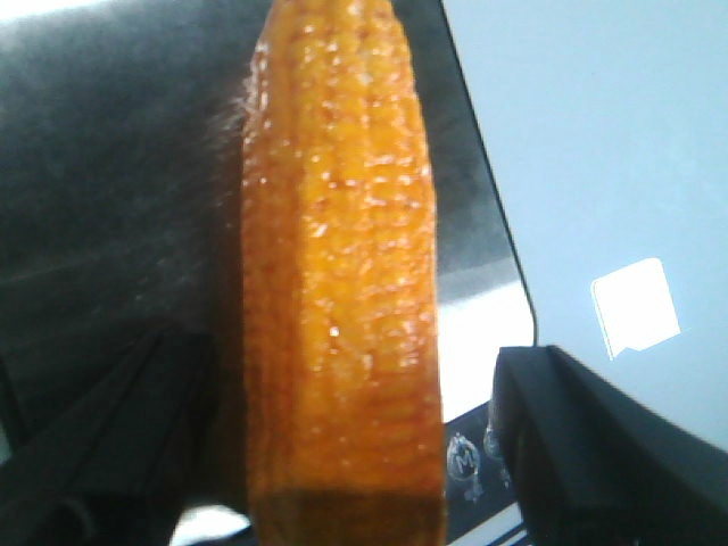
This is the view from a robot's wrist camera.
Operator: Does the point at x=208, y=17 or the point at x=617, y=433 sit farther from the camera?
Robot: point at x=208, y=17
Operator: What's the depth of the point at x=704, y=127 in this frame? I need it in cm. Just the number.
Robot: 27.0
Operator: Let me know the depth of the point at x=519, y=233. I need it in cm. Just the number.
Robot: 22.1
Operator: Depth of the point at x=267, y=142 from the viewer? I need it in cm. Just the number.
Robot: 11.2
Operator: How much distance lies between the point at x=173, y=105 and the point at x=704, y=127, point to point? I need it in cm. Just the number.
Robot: 25.0
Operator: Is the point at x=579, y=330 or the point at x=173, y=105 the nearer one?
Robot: point at x=173, y=105
